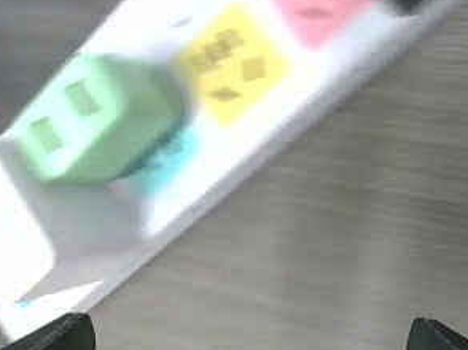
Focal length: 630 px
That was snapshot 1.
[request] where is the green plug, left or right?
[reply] Left
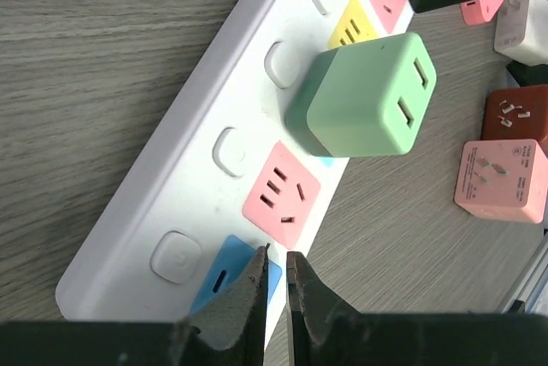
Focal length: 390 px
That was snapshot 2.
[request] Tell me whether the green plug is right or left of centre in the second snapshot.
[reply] Right
